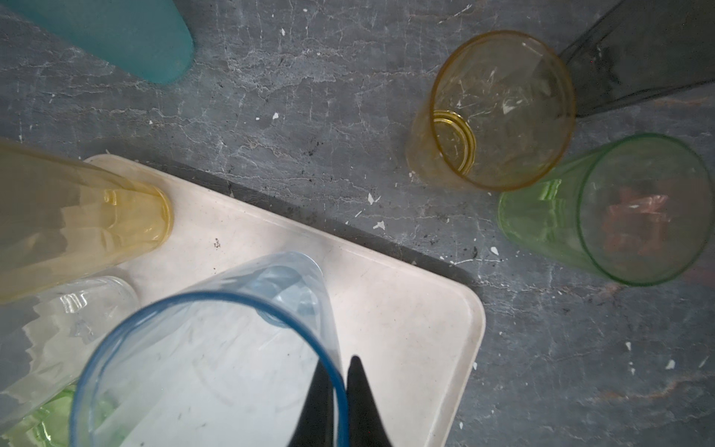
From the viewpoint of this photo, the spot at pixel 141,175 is 22.0 centimetres away.
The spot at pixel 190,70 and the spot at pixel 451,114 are 23.6 centimetres apart.
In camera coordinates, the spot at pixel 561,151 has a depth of 14.2 centimetres.
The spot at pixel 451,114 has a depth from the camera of 22.3 centimetres.
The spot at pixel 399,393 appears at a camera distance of 23.7 centimetres.
